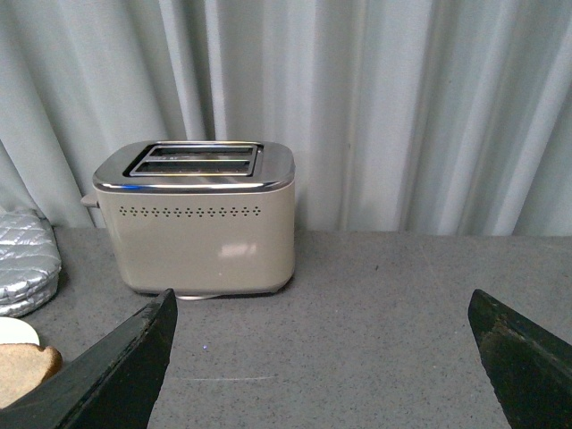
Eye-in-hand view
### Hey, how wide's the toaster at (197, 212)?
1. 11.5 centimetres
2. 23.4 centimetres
2. 23.4 centimetres

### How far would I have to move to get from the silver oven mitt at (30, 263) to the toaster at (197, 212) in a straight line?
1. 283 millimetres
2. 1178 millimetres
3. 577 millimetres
1. 283 millimetres

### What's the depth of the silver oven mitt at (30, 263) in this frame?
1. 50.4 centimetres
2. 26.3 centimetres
1. 50.4 centimetres

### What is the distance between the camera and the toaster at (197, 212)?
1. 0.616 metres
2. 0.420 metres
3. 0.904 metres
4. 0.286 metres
2. 0.420 metres

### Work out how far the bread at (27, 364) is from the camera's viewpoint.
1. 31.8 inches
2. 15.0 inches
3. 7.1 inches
2. 15.0 inches

